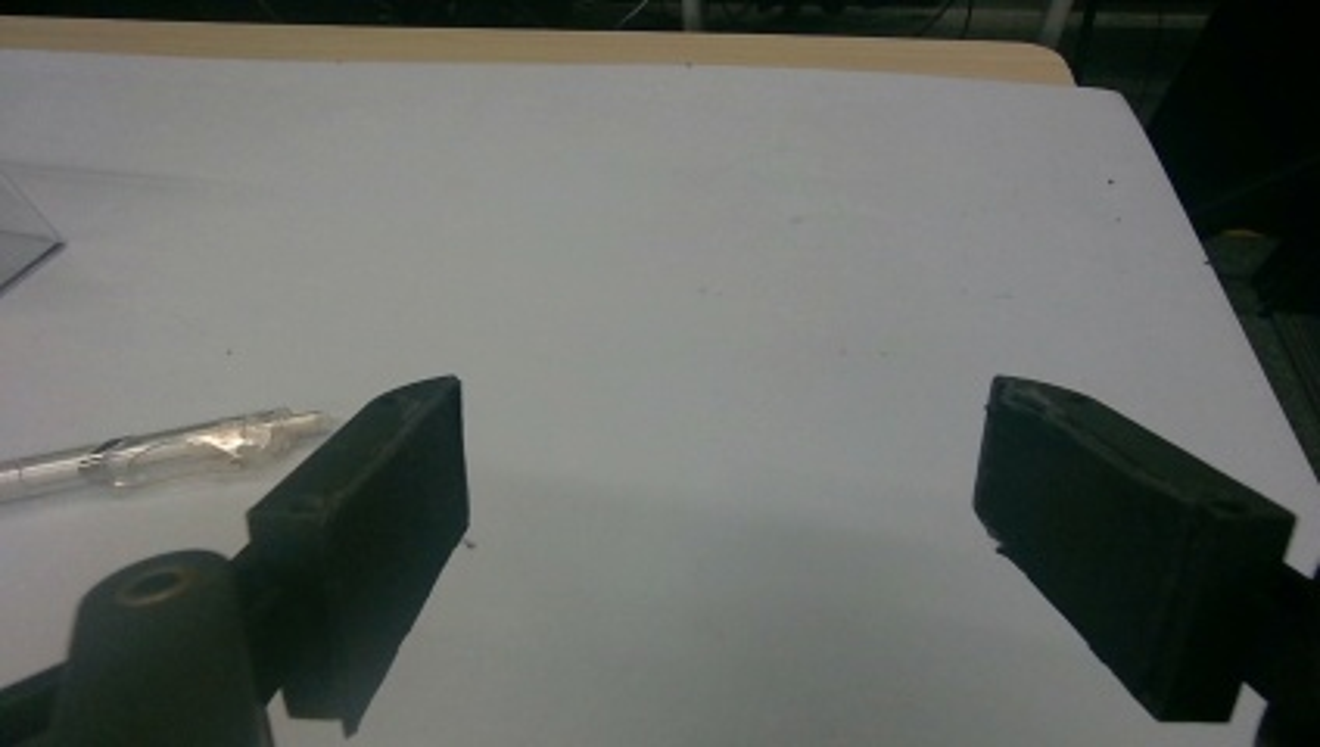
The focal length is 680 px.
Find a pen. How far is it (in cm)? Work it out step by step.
Pixel: (157, 452)
Opposite edges: (162, 429), (171, 481)
Size in the image = sqrt((171 - 162)^2 + (481 - 429)^2) = 53 px
True size: about 1.5 cm
Distance from the camera = focal length * true size / size in the image = 680 * 1.5 / 53 = 19.2 cm
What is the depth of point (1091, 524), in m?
0.08
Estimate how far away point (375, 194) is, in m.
0.28
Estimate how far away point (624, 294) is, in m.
0.23
